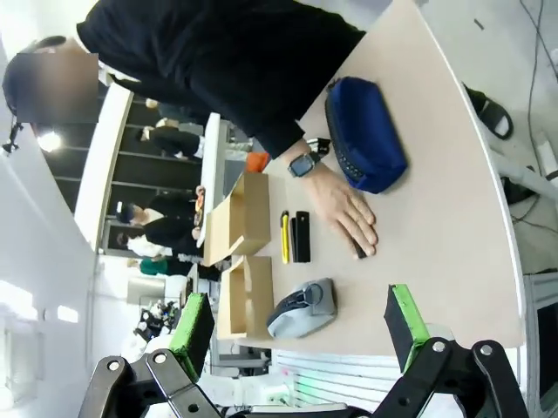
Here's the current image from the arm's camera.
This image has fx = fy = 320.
Prompt: Of pixel (103,262) and pixel (445,113), which has the smaller depth?
Response: Pixel (445,113)

Prompt: Range to pixel (71,246), in metres?
Response: ~3.95 meters

Prompt: Which one is closer up, pixel (259,246) or pixel (143,123)?
Response: Pixel (259,246)

